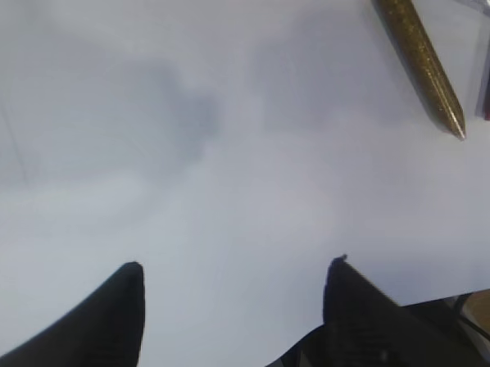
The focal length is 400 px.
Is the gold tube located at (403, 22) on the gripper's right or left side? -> right
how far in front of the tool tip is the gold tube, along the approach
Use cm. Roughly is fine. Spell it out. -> twelve centimetres
